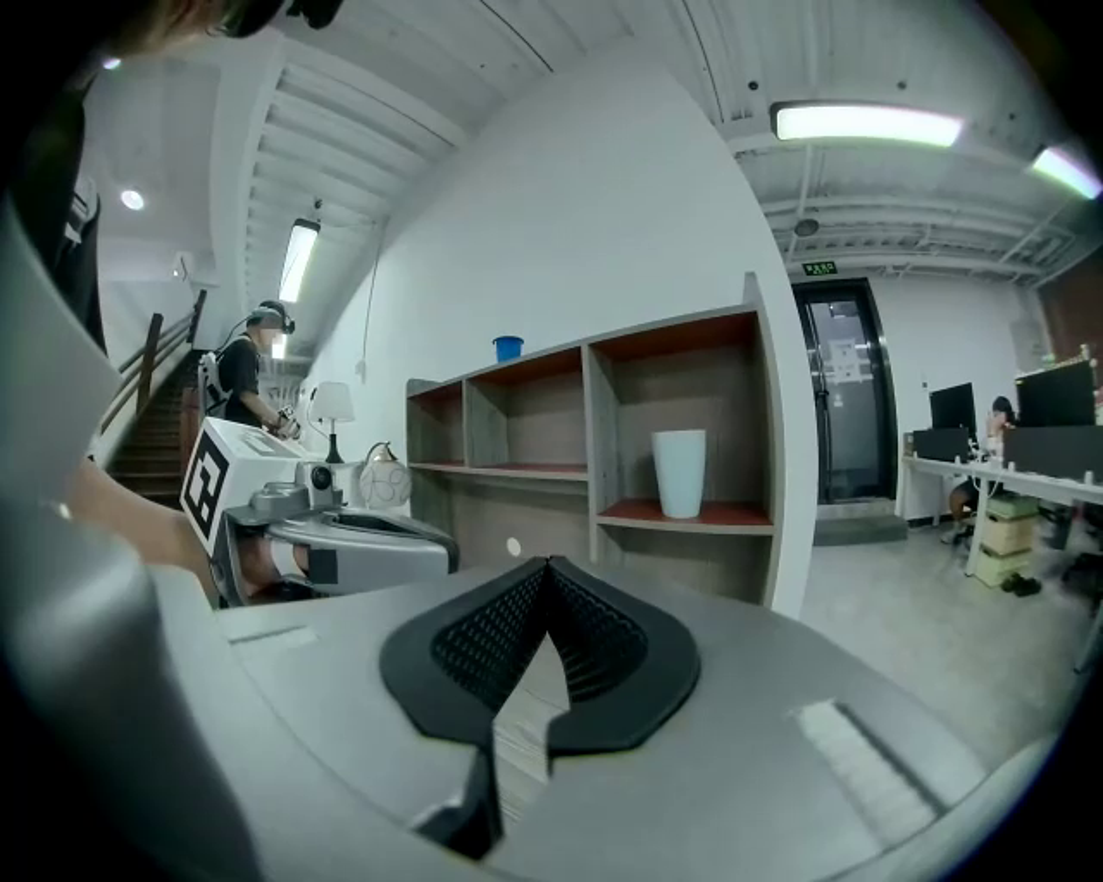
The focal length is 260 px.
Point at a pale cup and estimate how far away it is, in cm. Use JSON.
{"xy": [681, 472], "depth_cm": 33.5}
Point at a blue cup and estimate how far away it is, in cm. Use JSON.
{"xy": [507, 348], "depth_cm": 56.8}
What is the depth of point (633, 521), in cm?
35.8
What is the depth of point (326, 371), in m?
2.27
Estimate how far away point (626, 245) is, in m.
0.49
